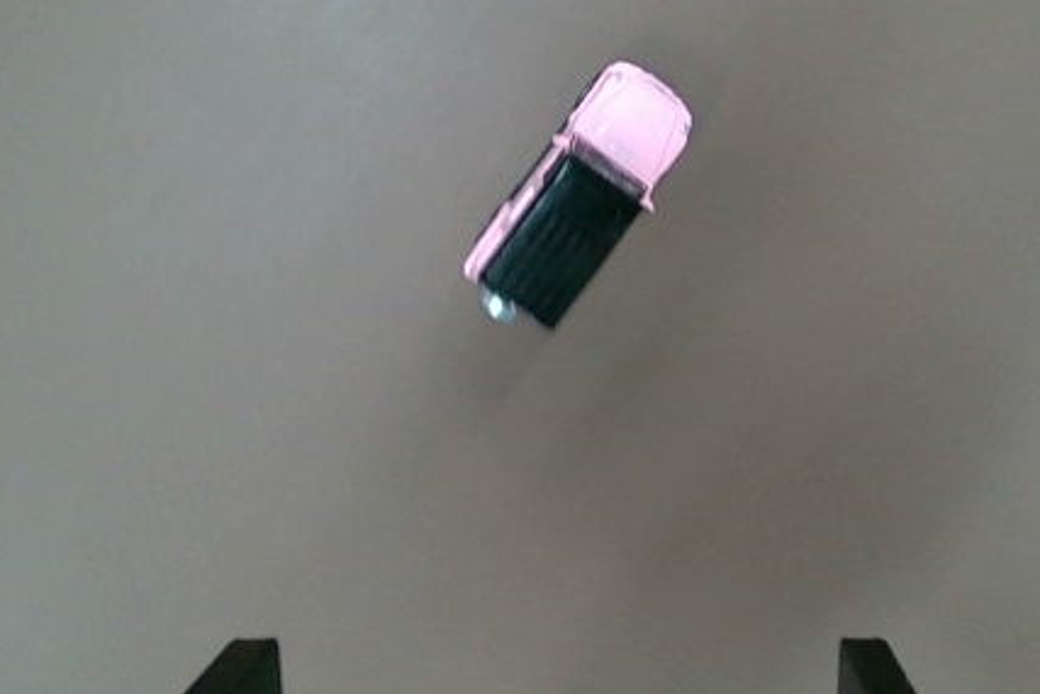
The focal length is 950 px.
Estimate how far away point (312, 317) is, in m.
0.454
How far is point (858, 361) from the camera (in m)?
0.505
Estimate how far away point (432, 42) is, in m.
0.436
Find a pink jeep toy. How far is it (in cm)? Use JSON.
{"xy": [573, 208], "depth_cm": 42.9}
